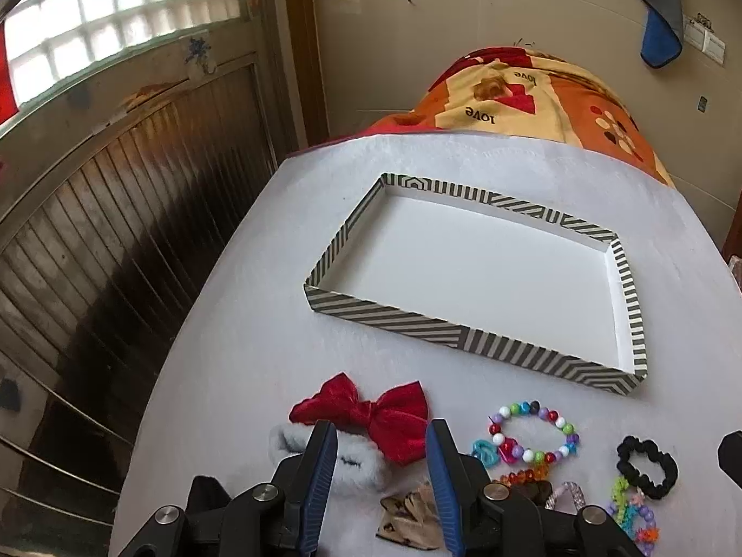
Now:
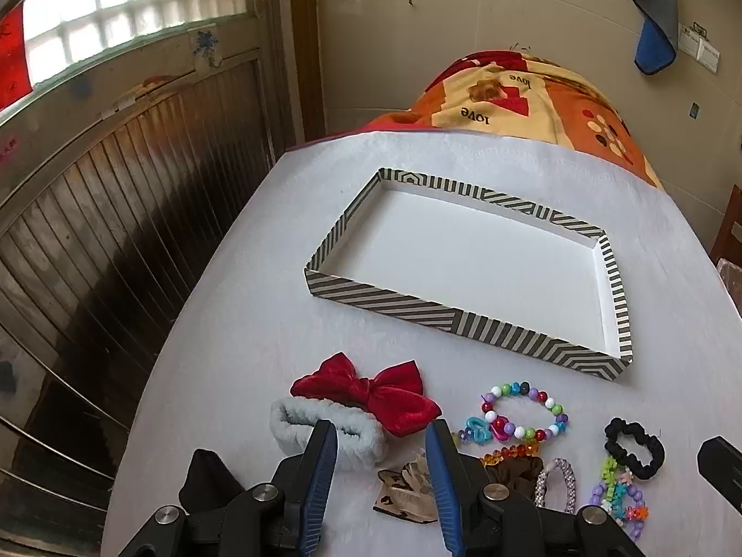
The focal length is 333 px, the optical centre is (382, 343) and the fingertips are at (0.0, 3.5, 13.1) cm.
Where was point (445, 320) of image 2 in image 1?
[451, 337]
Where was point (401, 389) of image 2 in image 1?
[404, 412]
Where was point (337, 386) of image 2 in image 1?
[337, 410]
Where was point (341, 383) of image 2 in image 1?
[342, 407]
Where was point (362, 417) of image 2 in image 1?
[363, 446]
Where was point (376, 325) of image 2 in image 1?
[380, 342]
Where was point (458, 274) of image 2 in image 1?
[465, 285]
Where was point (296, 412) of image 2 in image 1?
[295, 440]
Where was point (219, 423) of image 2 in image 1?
[219, 448]
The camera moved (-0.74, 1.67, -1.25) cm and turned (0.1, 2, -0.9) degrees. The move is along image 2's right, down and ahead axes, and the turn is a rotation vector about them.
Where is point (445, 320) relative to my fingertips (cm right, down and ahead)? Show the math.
In image 1: (451, 337)
Lens distortion: small
Corrected for the turn = (451, 337) rotated by (-0.1, -2, 0.9) degrees = (439, 339)
Parallax in y = 339 - 320 = 19 px
Pixels from centre = 339 - 343 = -4 px
Depth = (focal length × move down - pixels from centre × move ahead) / parallax = (333 × 1.67 - (-4) × (-1.25)) / 19 = (556.11 - 5) / 19 = 551.11 / 19 = 29.0 cm
Right of the camera = (x - centre x) × depth / focal length = (445 - 382) × 29.0 / 333 = 5.5 cm
Down from the camera = (y - centre y) × depth / focal length = (320 - 343) × 29.0 / 333 = -2.0 cm
Offset = (right, down, depth) - fingertips = (5.5, -2.0, 29.0) - (0.0, 3.5, 13.1) = (5.5, -5.5, 15.9) cm
Would closing now pinch that exact spot? no
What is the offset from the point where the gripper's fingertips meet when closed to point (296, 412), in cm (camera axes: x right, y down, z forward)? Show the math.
In image 1: (295, 440)
Lens distortion: too large to triangulate
Estimated depth ≈ 22.2 cm
Right of the camera ≈ -6.0 cm
Down from the camera ≈ 4.7 cm
Offset = (right, down, depth) - fingertips = (-6.0, 4.7, 22.2) - (0.0, 3.5, 13.1) = (-6.0, 1.2, 9.1) cm
Would closing now pinch that exact spot? no
